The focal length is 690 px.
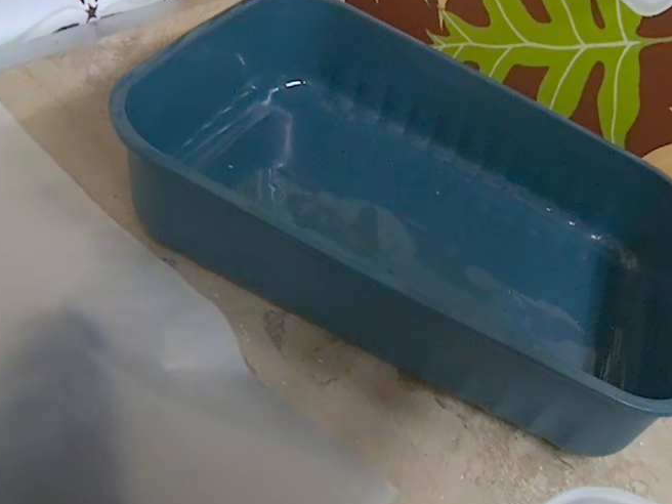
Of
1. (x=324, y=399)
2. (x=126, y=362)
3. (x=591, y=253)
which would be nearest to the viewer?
(x=126, y=362)

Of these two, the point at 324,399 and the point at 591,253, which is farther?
the point at 591,253

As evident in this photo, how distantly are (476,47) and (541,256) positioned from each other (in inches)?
10.68

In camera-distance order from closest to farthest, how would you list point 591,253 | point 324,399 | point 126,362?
point 126,362, point 324,399, point 591,253

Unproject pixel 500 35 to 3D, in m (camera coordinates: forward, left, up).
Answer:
(0.676, -0.163, 0.192)

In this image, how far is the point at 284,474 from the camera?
327 mm

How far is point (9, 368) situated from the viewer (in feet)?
1.02

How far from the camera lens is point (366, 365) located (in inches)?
15.58

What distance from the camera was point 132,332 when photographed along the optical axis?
1.149 feet

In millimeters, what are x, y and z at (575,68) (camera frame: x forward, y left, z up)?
(643, -228, 160)

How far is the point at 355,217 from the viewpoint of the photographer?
48.4 cm

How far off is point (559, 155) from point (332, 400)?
26.5 cm

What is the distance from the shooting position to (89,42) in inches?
22.08

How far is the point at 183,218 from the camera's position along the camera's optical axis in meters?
0.39

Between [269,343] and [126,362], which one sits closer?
[126,362]

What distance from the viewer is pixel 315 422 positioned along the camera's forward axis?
359 mm

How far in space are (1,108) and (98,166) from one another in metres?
0.07

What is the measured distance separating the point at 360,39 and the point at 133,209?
21.0cm

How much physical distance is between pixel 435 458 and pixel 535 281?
0.576 feet

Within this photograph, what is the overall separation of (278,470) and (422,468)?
0.08m

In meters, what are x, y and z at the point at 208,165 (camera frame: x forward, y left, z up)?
(0.480, 0.078, 0.049)

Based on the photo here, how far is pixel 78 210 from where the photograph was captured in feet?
1.41
